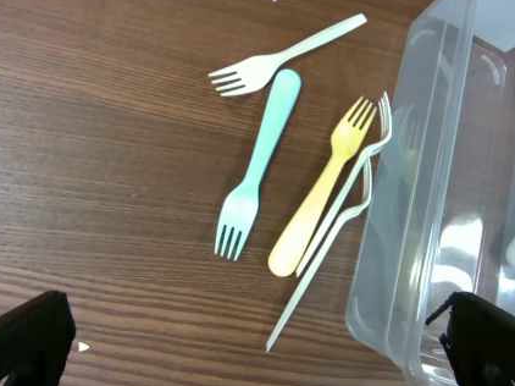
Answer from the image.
1. Which side of the image centre is crowded by the yellow fork at (349, 133), right or left?
right
2. If the image were rotated 90 degrees counterclockwise, would the yellow fork at (349, 133) be below or above the white fork at (249, 73)?
above
